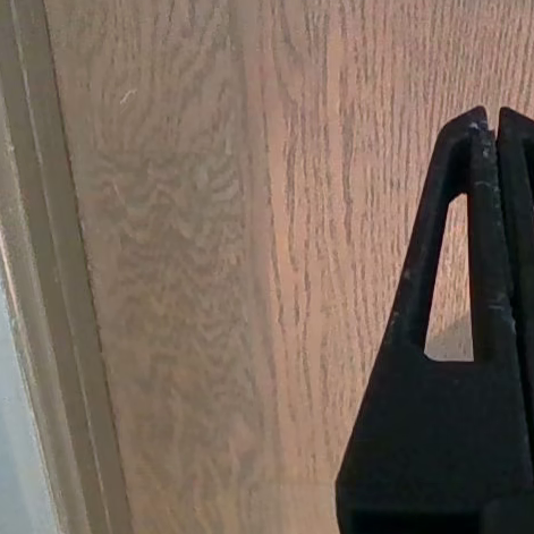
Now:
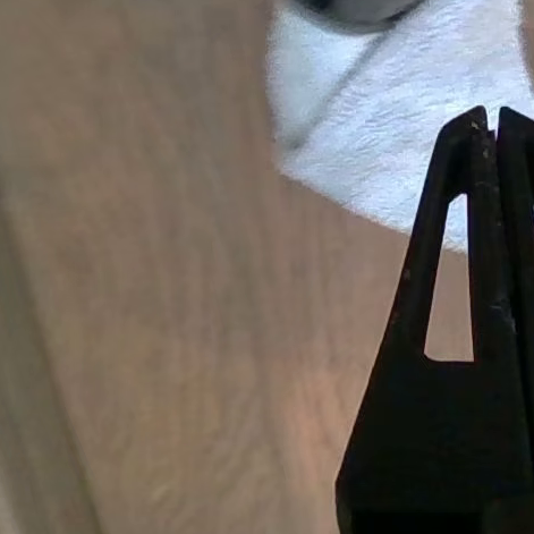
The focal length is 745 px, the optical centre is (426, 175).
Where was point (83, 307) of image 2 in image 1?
out of view
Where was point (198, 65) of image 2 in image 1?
out of view
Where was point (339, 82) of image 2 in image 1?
out of view
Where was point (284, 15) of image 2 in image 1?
out of view
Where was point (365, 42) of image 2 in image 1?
out of view
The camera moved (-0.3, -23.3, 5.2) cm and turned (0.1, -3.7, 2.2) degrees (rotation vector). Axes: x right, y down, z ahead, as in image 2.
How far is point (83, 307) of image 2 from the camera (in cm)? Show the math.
Match in image 1: out of view, so can't triangulate
Depth ≈ 39.1 cm
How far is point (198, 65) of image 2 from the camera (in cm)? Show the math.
Match in image 1: out of view, so can't triangulate
Depth ≈ 33.4 cm
